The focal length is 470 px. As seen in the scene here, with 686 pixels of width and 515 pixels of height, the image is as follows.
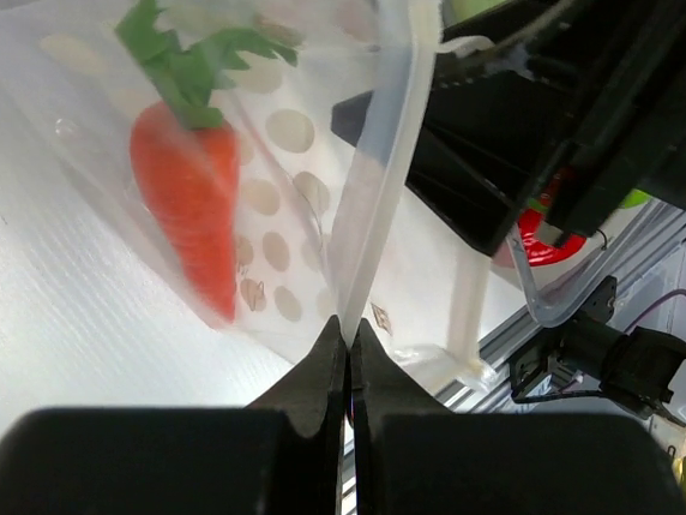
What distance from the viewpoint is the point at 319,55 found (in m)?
0.234

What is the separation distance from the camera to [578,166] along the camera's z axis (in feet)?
0.447

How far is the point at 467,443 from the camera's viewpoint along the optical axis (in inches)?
1.26

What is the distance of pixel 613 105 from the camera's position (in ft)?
0.350

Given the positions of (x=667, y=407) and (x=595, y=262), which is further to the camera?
(x=667, y=407)

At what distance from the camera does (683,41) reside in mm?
100

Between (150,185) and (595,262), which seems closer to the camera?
(150,185)

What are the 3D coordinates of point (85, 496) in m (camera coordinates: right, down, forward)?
(-0.017, 0.016, 0.030)

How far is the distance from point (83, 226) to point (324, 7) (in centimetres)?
16.2

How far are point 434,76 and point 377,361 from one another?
91mm

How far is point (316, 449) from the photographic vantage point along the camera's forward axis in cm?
4.3

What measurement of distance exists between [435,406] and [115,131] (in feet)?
0.724

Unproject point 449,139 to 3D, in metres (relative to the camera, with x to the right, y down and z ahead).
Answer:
(0.036, -0.039, 0.156)

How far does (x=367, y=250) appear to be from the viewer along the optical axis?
0.476ft

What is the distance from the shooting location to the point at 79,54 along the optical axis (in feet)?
0.715

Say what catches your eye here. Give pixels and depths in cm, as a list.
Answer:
- zip-top bag (296,130): 25.5 cm

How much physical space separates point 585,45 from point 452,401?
42.5 cm

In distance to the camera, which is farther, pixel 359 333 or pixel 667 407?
pixel 667 407
